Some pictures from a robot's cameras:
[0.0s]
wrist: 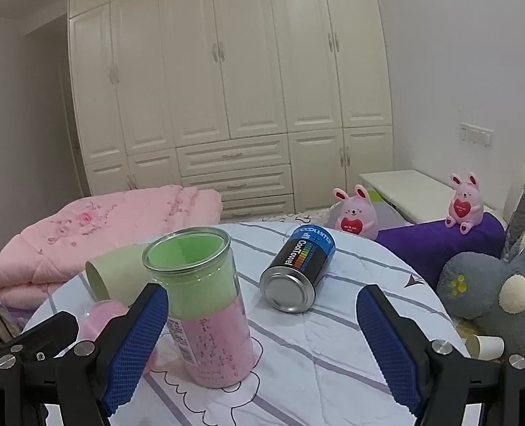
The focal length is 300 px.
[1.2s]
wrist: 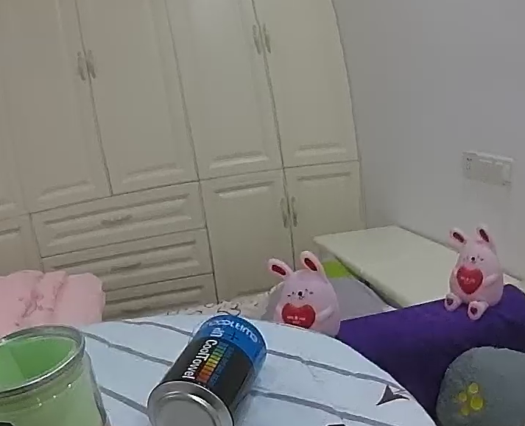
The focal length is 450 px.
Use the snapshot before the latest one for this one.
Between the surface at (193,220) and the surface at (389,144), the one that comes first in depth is the surface at (193,220).
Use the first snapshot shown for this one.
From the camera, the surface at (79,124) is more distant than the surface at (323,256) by 1.57 m.
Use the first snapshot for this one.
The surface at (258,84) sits 1.87 m from the camera.
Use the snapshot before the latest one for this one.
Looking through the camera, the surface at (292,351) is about 0.26 m away.
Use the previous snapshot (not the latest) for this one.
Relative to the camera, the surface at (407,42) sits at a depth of 1.45 m.
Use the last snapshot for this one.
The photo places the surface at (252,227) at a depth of 2.13 m.
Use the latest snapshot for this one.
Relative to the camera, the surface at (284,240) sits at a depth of 2.17 m.
